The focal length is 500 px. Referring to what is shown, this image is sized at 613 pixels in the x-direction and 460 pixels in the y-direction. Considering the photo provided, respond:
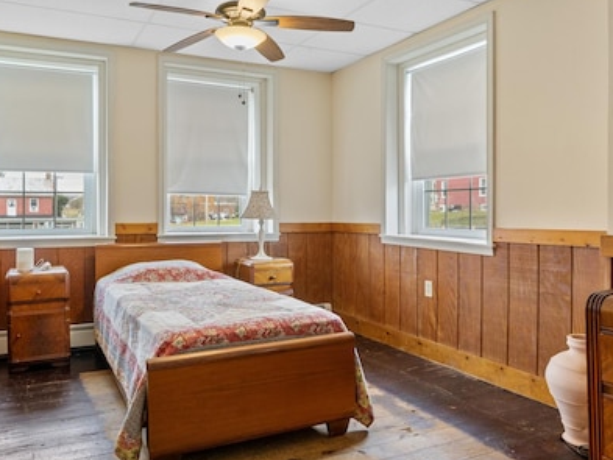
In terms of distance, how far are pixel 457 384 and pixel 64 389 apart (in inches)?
101

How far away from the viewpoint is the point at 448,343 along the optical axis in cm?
380

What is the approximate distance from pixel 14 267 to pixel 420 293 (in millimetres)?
3230

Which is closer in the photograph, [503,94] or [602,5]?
[602,5]

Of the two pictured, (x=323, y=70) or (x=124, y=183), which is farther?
(x=323, y=70)

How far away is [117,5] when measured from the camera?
3.25m

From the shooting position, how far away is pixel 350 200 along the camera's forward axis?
491 cm

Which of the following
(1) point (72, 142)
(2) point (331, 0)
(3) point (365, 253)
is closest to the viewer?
(2) point (331, 0)

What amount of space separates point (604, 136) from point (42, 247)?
3.92m

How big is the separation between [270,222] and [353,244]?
2.72 ft

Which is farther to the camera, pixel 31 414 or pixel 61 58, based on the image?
pixel 61 58

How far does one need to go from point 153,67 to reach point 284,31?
1.24 meters

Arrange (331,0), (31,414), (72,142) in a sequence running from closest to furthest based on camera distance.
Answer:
(31,414) < (331,0) < (72,142)

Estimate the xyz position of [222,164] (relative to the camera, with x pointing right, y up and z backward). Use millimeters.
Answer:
(-816, 630, -4681)

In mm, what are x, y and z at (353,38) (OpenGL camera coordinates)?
(370, 1567, -4067)

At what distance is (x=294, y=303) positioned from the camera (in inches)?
117

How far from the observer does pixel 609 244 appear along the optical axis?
2.29 metres

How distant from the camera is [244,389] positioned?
231 cm

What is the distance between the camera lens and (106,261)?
398 cm

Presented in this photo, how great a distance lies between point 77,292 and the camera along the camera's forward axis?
13.1 feet

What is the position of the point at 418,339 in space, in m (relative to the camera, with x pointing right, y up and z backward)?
(0.87, -0.86, -4.06)

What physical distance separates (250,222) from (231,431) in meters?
2.79

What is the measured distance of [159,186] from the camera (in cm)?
431
